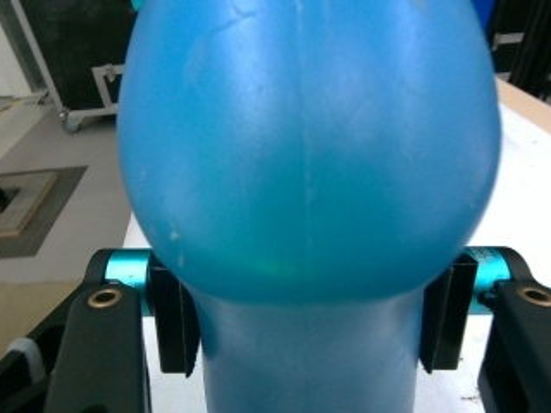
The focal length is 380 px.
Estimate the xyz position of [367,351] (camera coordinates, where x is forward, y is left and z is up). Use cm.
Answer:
(6.7, -1.6, -2.6)

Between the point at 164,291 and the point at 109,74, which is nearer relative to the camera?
the point at 164,291

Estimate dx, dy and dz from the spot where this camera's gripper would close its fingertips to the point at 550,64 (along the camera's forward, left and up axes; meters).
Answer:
(1.126, -0.876, 0.463)

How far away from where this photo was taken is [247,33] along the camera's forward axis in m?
0.046

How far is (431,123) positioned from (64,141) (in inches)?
90.77

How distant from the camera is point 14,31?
2.408m

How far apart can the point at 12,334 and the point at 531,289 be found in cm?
49.4

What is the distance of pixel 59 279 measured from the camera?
1205 mm

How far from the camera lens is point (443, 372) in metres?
0.242

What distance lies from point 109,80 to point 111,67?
0.069m

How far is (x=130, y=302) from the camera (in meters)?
0.066

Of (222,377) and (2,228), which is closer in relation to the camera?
(222,377)

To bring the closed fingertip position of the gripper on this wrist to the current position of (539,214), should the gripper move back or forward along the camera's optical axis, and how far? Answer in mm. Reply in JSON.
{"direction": "forward", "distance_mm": 244}

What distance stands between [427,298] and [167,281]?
5.6 centimetres

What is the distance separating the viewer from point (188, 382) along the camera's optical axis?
0.794 ft

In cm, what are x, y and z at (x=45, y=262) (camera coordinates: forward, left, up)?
(126.6, 80.7, -19.6)

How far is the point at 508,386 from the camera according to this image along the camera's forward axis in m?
0.071

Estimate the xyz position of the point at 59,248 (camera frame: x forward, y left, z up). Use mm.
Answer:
(1321, 789, -154)

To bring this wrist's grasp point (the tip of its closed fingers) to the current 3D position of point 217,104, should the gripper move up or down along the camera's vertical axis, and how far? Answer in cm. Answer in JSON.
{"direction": "up", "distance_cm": 1.9}

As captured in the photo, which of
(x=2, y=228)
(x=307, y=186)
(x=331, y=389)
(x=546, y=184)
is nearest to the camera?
(x=307, y=186)

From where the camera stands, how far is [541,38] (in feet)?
3.977

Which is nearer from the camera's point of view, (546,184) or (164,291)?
(164,291)

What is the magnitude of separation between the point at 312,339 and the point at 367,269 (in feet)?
0.058

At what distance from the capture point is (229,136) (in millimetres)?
48

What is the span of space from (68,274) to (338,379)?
1.368 metres

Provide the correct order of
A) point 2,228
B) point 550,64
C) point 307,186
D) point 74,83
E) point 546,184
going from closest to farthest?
point 307,186 → point 546,184 → point 550,64 → point 2,228 → point 74,83

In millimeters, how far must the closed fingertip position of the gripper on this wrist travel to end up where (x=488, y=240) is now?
286
